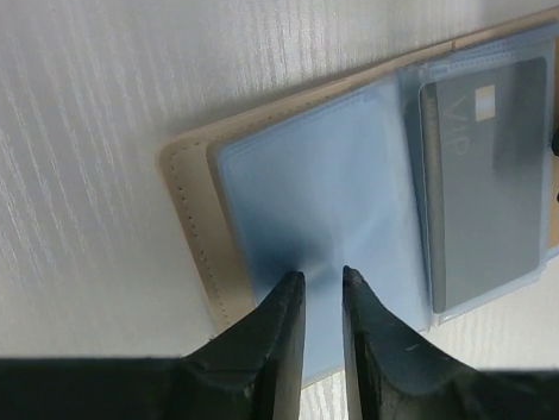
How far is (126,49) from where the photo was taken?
118mm

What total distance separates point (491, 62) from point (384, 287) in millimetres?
85

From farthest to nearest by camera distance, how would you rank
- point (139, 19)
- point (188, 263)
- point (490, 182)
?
point (490, 182)
point (188, 263)
point (139, 19)

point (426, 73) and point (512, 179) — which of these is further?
point (512, 179)

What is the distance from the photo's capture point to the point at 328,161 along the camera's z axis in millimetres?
142

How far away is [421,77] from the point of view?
0.467ft

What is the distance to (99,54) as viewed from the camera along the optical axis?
116 millimetres

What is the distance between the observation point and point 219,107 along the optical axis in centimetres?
13.0

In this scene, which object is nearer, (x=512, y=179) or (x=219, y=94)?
(x=219, y=94)

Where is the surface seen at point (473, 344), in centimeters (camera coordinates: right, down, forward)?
(8.7, 6.0, 20.0)

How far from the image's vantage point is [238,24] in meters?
0.12

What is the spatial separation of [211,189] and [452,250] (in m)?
0.09

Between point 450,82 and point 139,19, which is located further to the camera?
point 450,82

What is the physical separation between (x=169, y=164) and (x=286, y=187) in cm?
3.4

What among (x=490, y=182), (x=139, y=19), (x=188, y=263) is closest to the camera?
(x=139, y=19)

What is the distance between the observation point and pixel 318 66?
0.14 m

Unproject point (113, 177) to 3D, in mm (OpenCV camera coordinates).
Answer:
(-43, -8, 126)

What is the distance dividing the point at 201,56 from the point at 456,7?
84 mm

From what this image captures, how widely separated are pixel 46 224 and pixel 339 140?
0.274 feet

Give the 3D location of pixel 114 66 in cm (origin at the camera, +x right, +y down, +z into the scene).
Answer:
(-4.0, -3.5, 11.8)

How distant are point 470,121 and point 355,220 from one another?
52mm

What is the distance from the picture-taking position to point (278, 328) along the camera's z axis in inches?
3.70

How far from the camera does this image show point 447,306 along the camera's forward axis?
17.7cm
